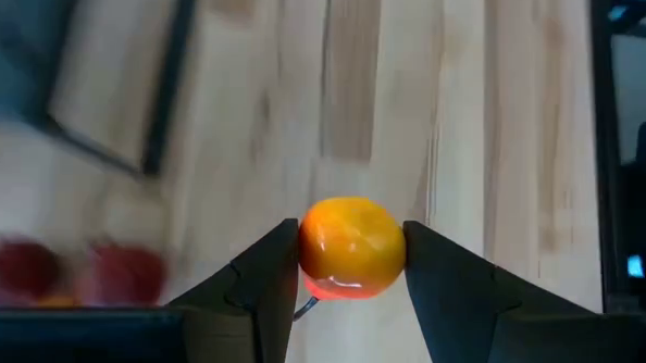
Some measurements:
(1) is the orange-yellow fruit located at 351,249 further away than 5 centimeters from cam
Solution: Yes
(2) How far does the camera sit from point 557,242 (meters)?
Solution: 0.262 meters
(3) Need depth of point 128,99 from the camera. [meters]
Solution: 0.243 meters
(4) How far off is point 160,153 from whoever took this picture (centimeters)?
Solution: 23.9 centimeters
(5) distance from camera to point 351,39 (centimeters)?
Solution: 27.0 centimeters
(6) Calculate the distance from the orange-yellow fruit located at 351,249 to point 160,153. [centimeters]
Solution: 19.4 centimeters
